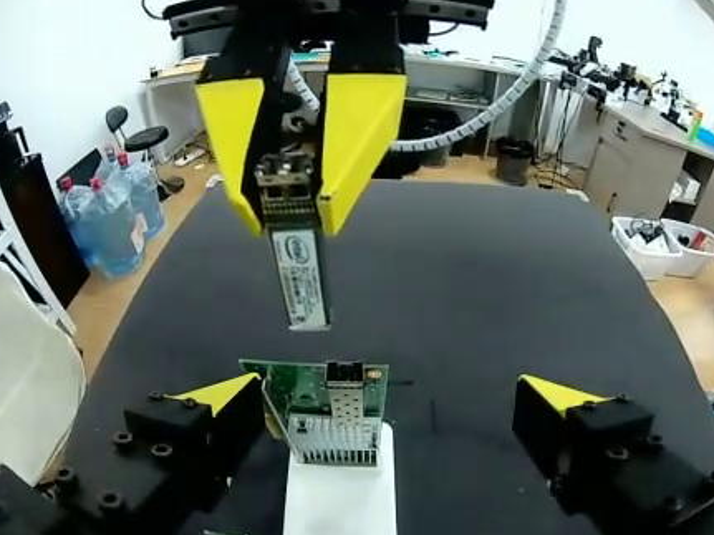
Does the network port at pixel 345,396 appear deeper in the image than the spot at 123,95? no
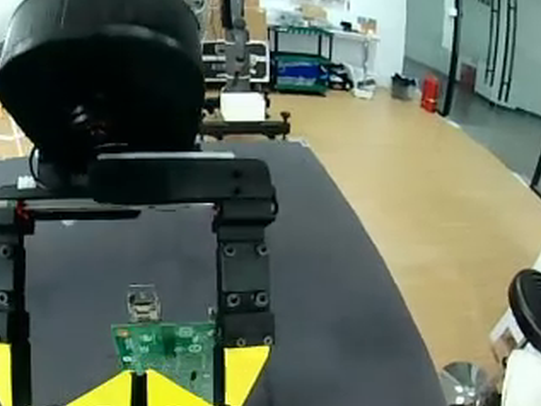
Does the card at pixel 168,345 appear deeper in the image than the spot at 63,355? no
